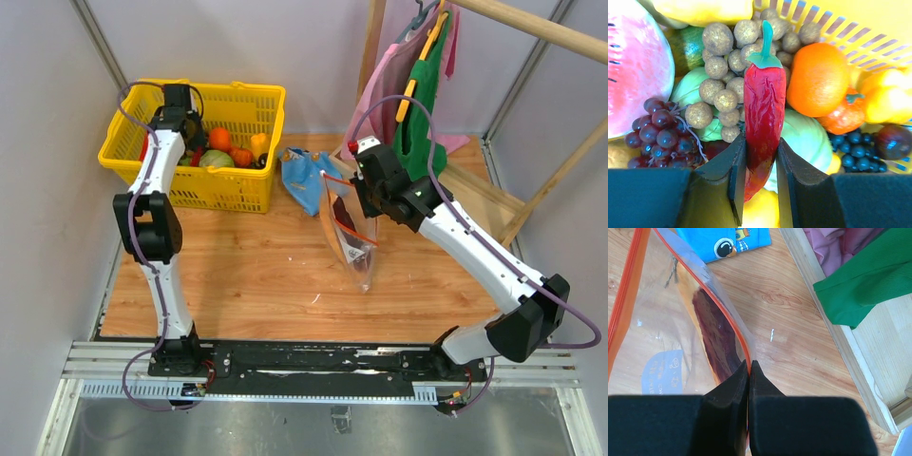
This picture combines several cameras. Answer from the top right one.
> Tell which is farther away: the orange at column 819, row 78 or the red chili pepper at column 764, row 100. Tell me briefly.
The orange is deeper.
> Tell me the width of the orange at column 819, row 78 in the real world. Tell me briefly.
Something like 5.8 cm.
